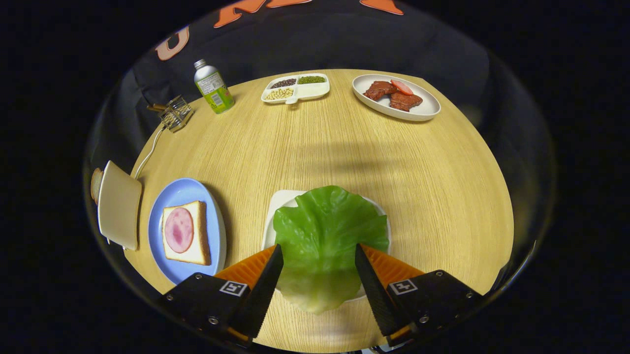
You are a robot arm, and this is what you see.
depth of the spot at 350,169
(1) 10.0 centimetres
(2) 21.0 centimetres

2

depth of the spot at 231,96
(1) 58.0 centimetres
(2) 16.9 centimetres
(3) 31.3 centimetres

3

depth of the spot at 288,257
(1) 4.2 centimetres
(2) 14.5 centimetres
(3) 7.8 centimetres
(4) 2.3 centimetres

2

depth of the spot at 436,182
(1) 33.6 centimetres
(2) 19.0 centimetres

2

depth of the spot at 302,135
(1) 14.4 centimetres
(2) 24.7 centimetres

2

depth of the spot at 432,146
(1) 21.7 centimetres
(2) 7.2 centimetres
(3) 12.5 centimetres

1

Measure the straight-line distance from the spot at 436,182 to the spot at 439,178. In centimetres, please.

1.1 centimetres.

What's the depth to the spot at 439,178?
(1) 9.9 centimetres
(2) 19.2 centimetres

2

